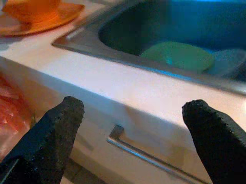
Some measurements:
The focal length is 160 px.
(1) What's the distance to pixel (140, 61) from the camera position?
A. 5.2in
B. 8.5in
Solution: B
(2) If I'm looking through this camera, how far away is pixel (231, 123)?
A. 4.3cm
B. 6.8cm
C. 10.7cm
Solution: B
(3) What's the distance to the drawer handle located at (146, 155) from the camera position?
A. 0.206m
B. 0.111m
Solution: A
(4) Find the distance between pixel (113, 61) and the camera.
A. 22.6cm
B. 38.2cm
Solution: A
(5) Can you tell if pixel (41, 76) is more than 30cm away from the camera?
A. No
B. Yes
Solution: A
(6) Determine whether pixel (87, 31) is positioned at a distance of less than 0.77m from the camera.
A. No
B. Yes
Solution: B
